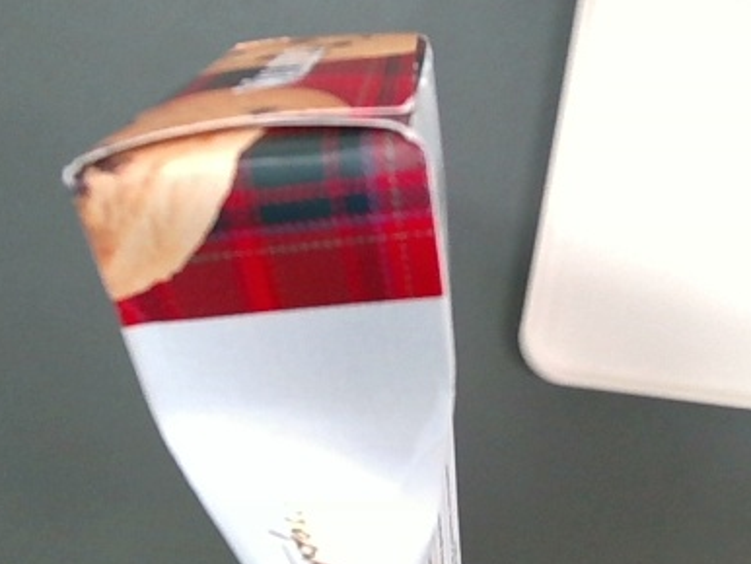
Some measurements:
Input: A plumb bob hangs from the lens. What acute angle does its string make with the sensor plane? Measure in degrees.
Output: 75
